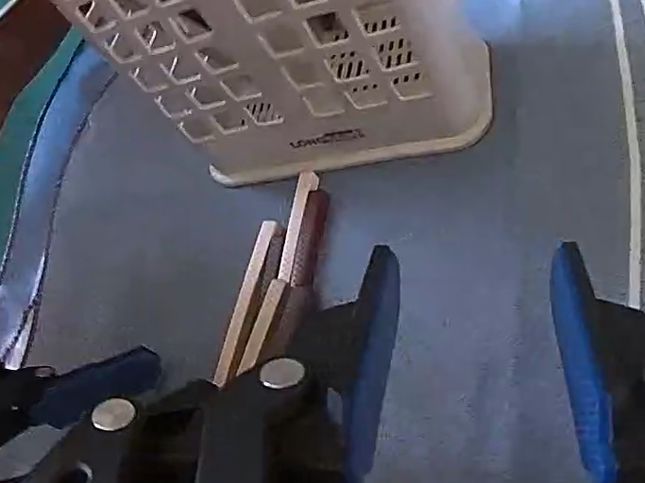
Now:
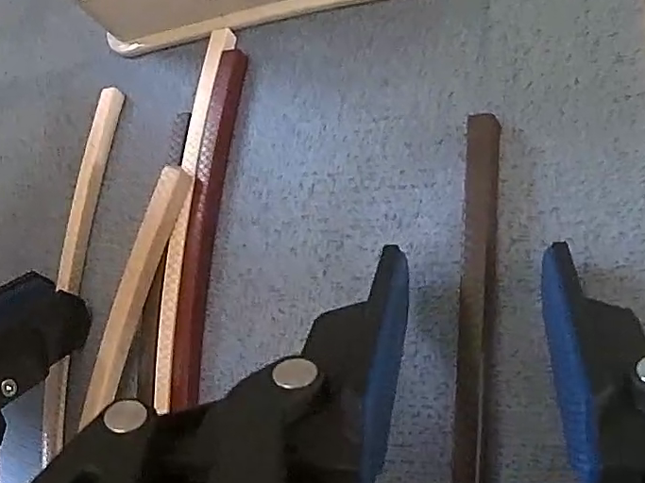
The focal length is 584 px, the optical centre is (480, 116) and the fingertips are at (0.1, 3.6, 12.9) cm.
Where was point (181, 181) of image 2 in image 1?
[277, 288]
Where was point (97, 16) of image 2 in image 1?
[207, 155]
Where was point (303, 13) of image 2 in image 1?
[372, 162]
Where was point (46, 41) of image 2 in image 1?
[153, 164]
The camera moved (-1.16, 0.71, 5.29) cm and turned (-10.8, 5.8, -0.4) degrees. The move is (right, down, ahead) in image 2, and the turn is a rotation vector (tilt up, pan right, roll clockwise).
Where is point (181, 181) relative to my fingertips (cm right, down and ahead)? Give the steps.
Same point in image 1: (277, 288)
Lens distortion: too large to triangulate
Depth ~ 14.3 cm
Right of the camera ~ -8.1 cm
Down from the camera ~ 1.8 cm
Offset = (right, down, depth) - fingertips = (-8.1, 1.8, 14.3) - (0.1, 3.6, 12.9) = (-8.2, -1.8, 1.4) cm
Between the fingers? no
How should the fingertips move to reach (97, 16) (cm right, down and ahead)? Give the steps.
Same point in image 1: (207, 155)
Lens distortion: too large to triangulate
Depth ~ 16.5 cm
Right of the camera ~ -13.0 cm
Down from the camera ~ -3.4 cm
Offset = (right, down, depth) - fingertips = (-13.0, -3.4, 16.5) - (0.1, 3.6, 12.9) = (-13.1, -7.0, 3.6) cm
Between the fingers? no
